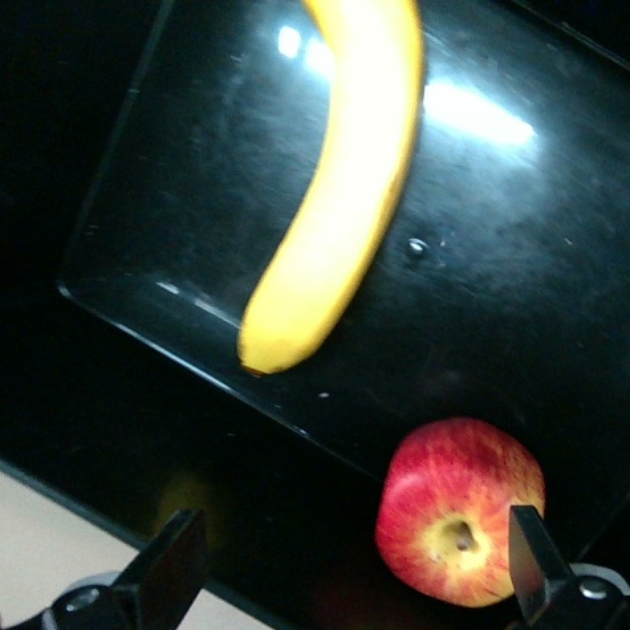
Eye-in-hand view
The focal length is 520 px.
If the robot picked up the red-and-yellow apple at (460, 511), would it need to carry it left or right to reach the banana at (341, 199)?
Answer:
left
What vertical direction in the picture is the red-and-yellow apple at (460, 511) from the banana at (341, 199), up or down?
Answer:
down
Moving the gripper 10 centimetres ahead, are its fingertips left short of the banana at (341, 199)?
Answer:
No
